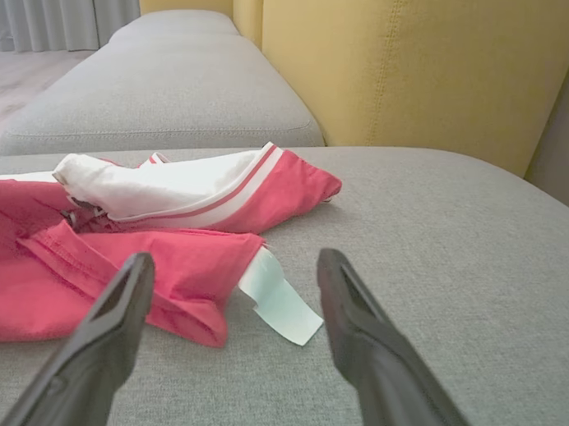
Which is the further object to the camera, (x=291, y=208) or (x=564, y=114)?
(x=564, y=114)

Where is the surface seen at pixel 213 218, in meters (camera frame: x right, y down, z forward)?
(-0.048, 0.004, 0.267)

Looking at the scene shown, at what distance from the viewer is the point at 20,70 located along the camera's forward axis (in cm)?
262.4

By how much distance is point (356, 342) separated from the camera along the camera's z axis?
3.25 inches

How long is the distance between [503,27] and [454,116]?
12.6 cm

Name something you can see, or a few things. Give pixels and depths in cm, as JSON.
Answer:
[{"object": "yellow upholstered backrest", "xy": [427, 25], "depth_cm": 57.6}]

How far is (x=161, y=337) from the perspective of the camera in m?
0.21

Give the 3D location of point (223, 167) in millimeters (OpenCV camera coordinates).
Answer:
(-46, -34, 302)

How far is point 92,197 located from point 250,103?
0.54 metres

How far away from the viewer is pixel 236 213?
0.28 metres

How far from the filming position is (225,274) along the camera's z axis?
0.21 meters

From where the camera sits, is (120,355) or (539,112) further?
(539,112)

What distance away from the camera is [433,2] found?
0.56 meters

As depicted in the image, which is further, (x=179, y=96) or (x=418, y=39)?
(x=179, y=96)

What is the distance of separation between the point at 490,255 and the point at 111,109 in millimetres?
606

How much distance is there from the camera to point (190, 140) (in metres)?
0.65

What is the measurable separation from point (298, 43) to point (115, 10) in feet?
10.11

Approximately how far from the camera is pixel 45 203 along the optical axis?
0.23m
